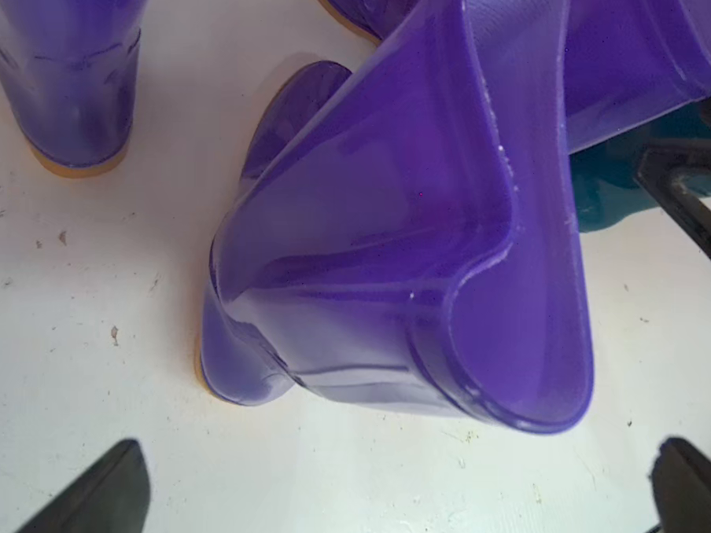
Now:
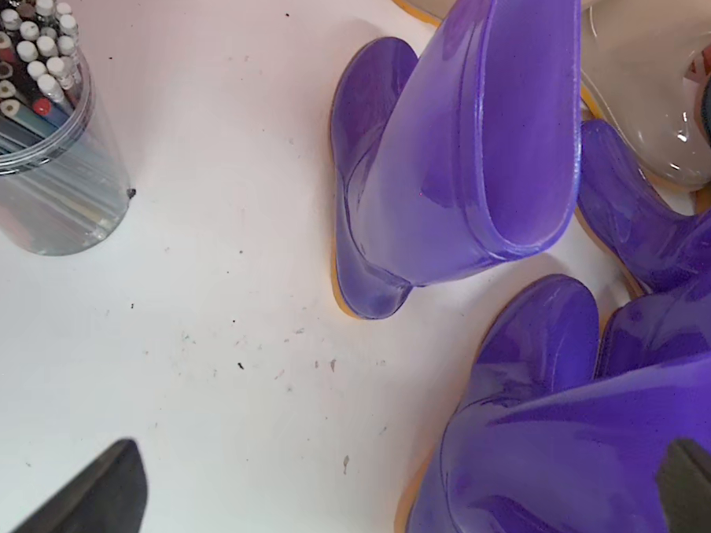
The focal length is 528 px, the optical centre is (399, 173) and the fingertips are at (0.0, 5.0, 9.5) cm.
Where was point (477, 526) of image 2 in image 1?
[248, 301]
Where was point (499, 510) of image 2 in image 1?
[276, 271]
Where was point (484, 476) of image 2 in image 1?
[251, 253]
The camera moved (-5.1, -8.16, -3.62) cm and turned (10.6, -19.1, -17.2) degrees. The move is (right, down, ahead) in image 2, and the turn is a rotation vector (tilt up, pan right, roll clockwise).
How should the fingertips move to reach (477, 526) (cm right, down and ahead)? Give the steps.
Same point in image 1: (248, 301)
Lens distortion: small, but non-square pixels can throw off triangulation
Estimated depth: about 26.9 cm
Right of the camera: about 4.0 cm
Down from the camera: about 16.8 cm
Offset = (right, down, depth) - fingertips = (4.0, 16.8, 26.9) - (0.0, 5.0, 9.5) = (4.0, 11.8, 17.4) cm
Is that point where the fingertips would close? no
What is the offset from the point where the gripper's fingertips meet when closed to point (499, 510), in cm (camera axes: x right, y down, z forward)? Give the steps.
Same point in image 1: (276, 271)
Lens distortion: small, but non-square pixels can throw off triangulation
Estimated depth: about 26.3 cm
Right of the camera: about 5.0 cm
Down from the camera: about 15.7 cm
Offset = (right, down, depth) - fingertips = (5.0, 15.7, 26.3) - (0.0, 5.0, 9.5) = (5.0, 10.7, 16.8) cm
Is that point where the fingertips would close? no
